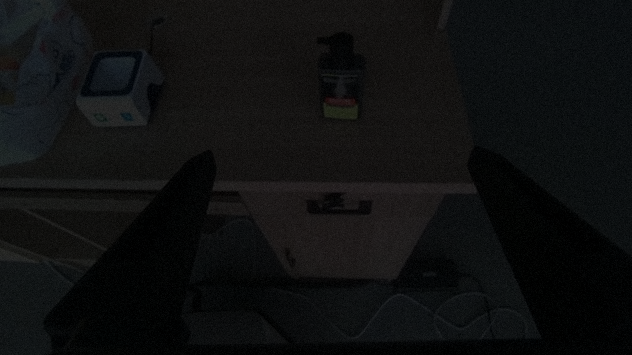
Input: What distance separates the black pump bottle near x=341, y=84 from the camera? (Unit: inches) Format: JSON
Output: {"answer_in": 17.2}
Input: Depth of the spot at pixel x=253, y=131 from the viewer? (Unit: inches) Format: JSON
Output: {"answer_in": 19.9}
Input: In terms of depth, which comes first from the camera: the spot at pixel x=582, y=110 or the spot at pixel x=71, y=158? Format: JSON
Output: {"answer": "spot at pixel x=71, y=158"}
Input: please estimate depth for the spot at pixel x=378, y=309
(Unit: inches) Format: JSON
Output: {"answer_in": 40.3}
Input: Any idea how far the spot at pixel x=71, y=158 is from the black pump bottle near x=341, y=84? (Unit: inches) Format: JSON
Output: {"answer_in": 17.1}
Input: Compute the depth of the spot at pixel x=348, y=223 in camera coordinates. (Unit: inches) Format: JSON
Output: {"answer_in": 24.2}
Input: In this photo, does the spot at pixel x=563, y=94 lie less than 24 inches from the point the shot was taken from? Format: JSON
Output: {"answer": false}
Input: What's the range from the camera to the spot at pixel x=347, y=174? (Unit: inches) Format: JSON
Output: {"answer_in": 18.0}
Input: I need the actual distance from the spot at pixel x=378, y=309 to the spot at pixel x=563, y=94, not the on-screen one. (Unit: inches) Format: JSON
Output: {"answer_in": 52.3}
